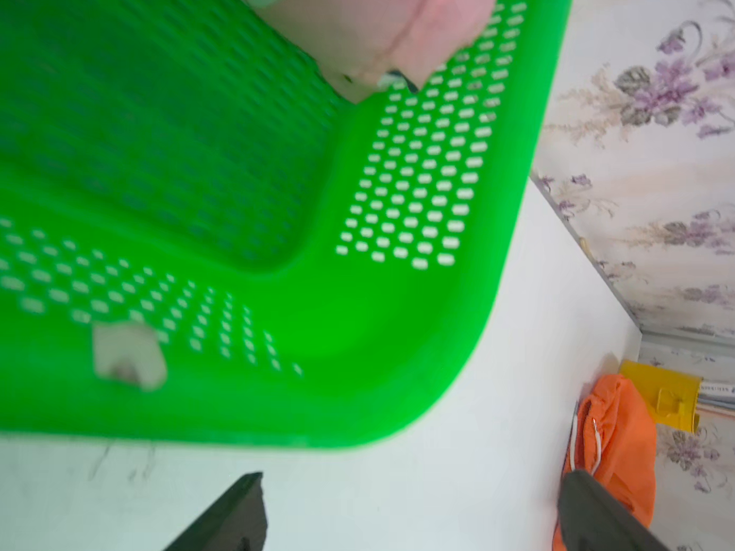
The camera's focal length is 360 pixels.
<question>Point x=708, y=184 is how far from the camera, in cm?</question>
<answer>about 29.8 cm</answer>
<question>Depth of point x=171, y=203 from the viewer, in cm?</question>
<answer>about 15.6 cm</answer>
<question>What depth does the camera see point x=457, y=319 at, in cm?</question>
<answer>about 13.2 cm</answer>
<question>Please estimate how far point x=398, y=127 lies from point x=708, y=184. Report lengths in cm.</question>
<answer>about 33.4 cm</answer>
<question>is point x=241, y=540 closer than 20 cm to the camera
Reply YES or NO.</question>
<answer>YES</answer>
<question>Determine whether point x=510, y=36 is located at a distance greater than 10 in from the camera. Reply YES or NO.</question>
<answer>NO</answer>
